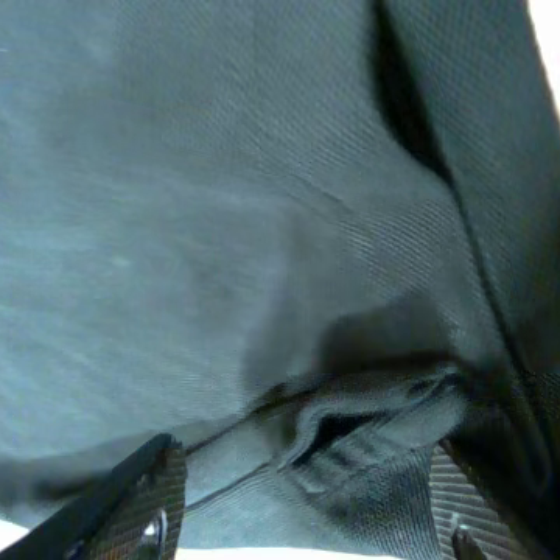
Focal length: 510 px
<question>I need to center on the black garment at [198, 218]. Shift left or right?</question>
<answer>left</answer>
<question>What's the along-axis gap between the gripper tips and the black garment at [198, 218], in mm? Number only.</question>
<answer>20</answer>
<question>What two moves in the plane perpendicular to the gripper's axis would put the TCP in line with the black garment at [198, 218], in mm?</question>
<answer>left by 20 and up by 42</answer>
